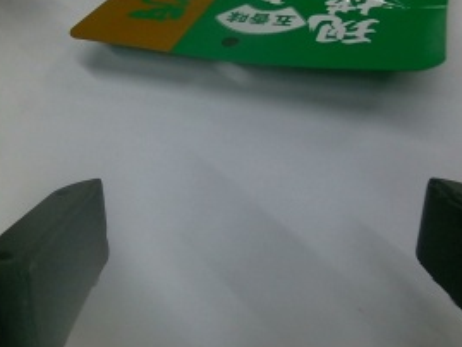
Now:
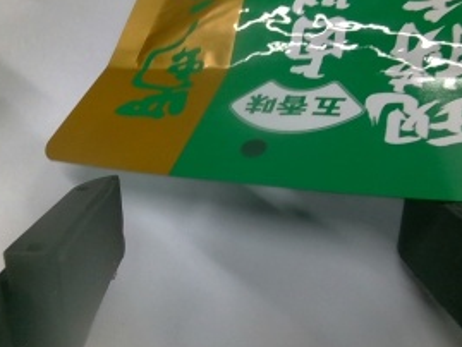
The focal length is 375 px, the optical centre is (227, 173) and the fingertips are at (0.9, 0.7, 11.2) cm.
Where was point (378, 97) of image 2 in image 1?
[317, 17]
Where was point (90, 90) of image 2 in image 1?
[107, 1]
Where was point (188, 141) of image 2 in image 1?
[182, 33]
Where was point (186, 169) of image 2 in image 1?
[182, 50]
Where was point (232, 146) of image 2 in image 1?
[215, 40]
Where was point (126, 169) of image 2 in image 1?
[136, 46]
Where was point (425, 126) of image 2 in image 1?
[342, 33]
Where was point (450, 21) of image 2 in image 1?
out of view
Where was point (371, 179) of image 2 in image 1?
[305, 57]
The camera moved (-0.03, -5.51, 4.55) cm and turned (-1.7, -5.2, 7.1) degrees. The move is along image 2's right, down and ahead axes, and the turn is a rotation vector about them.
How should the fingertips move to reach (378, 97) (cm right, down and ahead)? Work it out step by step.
Same point in image 1: (317, 17)
Lens distortion: small
With the camera's turn undone = (317, 17) rotated by (1.7, 5.2, -7.1) degrees = (334, -13)
Parallax in y = -13 − 97 = -110 px
Pixels from centre = -13 − 173 = -186 px
Depth = (focal length × move down − pixels from centre × move ahead) ÷ parallax = (375 × (-5.51) − (-186) × 4.55) ÷ (-110) = (-2066.25 − (-846.3)) ÷ (-110) = -1219.95 ÷ (-110) = 11.1 cm
Right of the camera = (x − centre x) × depth ÷ focal length = (378 − 227) × 11.1 ÷ 375 = 4.5 cm
Down from the camera = (y − centre y) × depth ÷ focal length = (97 − 173) × 11.1 ÷ 375 = -2.2 cm
From the fingertips = (right, down, depth) − fingertips = (4.5, -2.2, 11.1) − (0.9, 0.7, 11.2) = (3.6, -2.9, -0.1) cm
Between the fingers? no
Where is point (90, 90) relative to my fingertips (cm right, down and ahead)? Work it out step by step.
Same point in image 1: (107, 1)
Lens distortion: small
With the camera's turn undone = (107, 1) rotated by (1.7, 5.2, -7.1) degrees = (122, 6)
Parallax in y = 6 − 90 = -84 px
Pixels from centre = 6 − 173 = -167 px
Depth = (focal length × move down − pixels from centre × move ahead) ÷ parallax = (375 × (-5.51) − (-167) × 4.55) ÷ (-84) = (-2066.25 − (-759.85)) ÷ (-84) = -1306.4 ÷ (-84) = 15.6 cm
Right of the camera = (x − centre x) × depth ÷ focal length = (90 − 227) × 15.6 ÷ 375 = -5.7 cm
Down from the camera = (y − centre y) × depth ÷ focal length = (90 − 173) × 15.6 ÷ 375 = -3.5 cm
From the fingertips = (right, down, depth) − fingertips = (-5.7, -3.5, 15.6) − (0.9, 0.7, 11.2) = (-6.6, -4.2, 4.4) cm
Between the fingers? no
